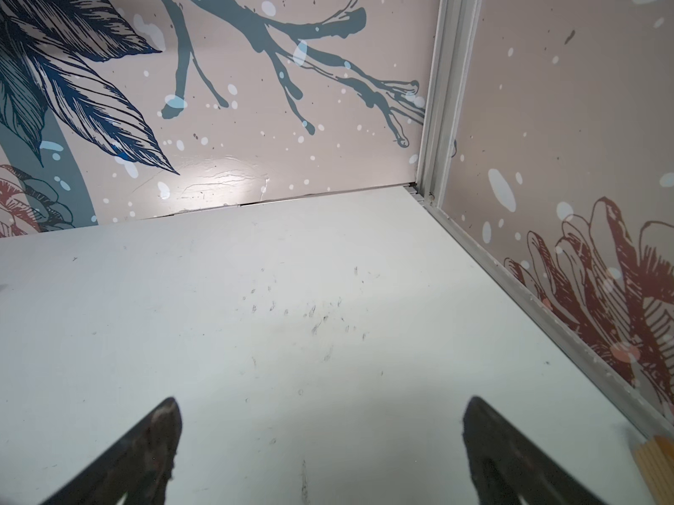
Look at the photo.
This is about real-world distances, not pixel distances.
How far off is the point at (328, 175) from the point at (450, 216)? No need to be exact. 9 in
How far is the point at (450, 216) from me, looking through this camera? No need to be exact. 20 in
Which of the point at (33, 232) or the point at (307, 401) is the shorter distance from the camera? The point at (307, 401)
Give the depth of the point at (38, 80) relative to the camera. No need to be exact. 14 in
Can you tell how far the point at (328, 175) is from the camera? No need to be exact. 21 in
